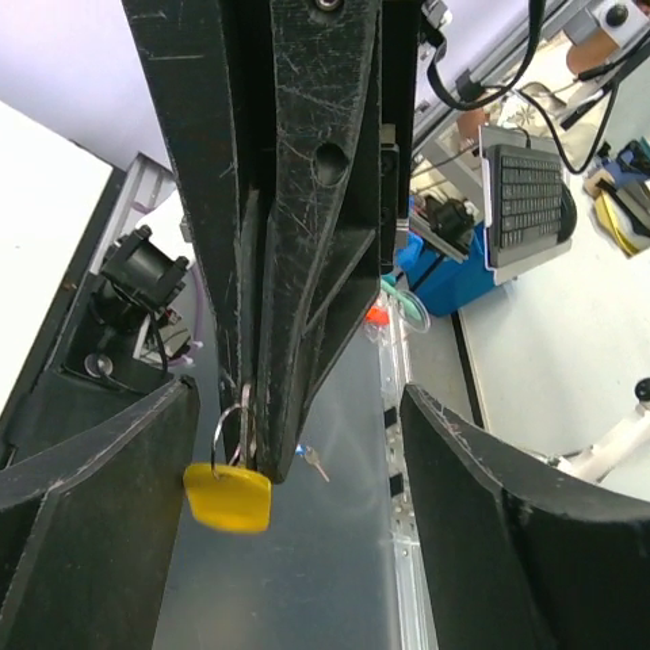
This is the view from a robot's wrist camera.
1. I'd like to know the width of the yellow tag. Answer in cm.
2.0
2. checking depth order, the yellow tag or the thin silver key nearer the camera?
yellow tag
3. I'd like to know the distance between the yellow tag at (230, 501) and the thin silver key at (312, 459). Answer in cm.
61.9
